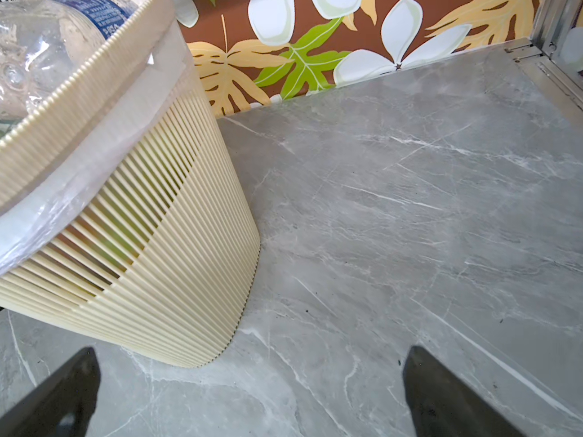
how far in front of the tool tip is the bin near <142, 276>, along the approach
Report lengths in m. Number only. 0.103
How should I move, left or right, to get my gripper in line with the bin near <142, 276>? left
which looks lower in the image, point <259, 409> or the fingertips point <259, 409>
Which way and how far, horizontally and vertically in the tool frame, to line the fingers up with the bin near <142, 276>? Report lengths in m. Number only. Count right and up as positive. [-0.071, -0.057]
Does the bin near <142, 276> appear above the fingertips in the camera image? yes
